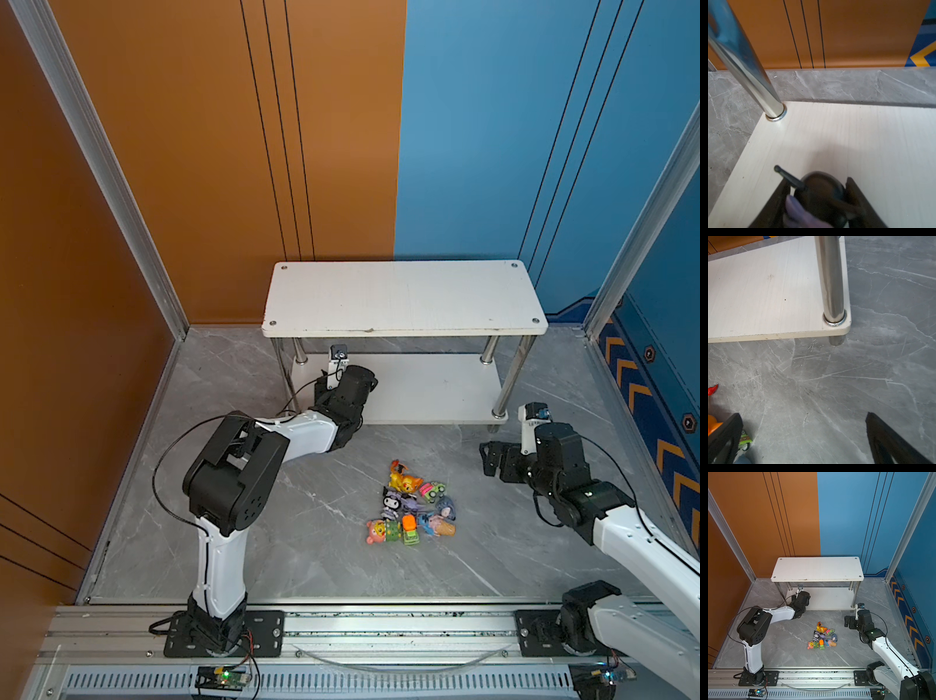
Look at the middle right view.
the green car at column 744, row 441 lateral side relative to the gripper: left
the green car at column 744, row 441 depth along approach from fingertips: 47 millimetres
